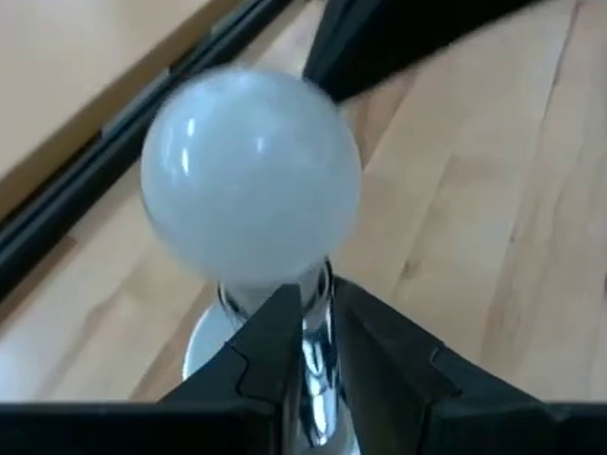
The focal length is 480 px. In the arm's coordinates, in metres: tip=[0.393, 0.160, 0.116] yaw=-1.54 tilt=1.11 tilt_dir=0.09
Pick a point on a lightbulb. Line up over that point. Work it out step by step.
Lightbulb: at (249, 174)
Spot straight below the gripper: (330, 452)
Error right in the image ≈ -0.014 m
Error up in the image ≈ 0.016 m
Image right, in the arm's axes = (cos(yaw), sin(yaw)) = (cos(-1.54), sin(-1.54)) = (0.031, -1.000)
Image up, in the arm's axes = (-sin(yaw), cos(yaw)) = (1.000, 0.031)
Move = error right * image right + error up * image up = -0.014 * (0.031, -1.000) + 0.016 * (1.000, 0.031) = (0.016, 0.014) m
Target = tip + move = (0.393, 0.160) + (0.016, 0.014) = (0.409, 0.174) m
Length of the move = sqrt(0.016^2 + 0.014^2) = 0.021 m
Lined up before moving (within 0.02 m)? 0.021 >= 0.02, so no
